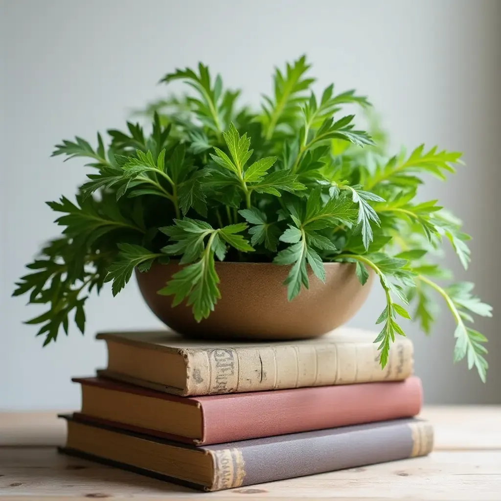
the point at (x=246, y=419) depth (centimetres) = 68.9
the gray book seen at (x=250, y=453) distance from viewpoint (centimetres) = 68.1
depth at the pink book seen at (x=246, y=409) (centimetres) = 68.9
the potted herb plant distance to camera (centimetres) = 69.3
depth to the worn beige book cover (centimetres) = 69.8
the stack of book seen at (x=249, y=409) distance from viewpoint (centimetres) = 69.1
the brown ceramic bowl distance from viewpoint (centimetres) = 70.9
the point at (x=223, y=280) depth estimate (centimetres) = 70.3
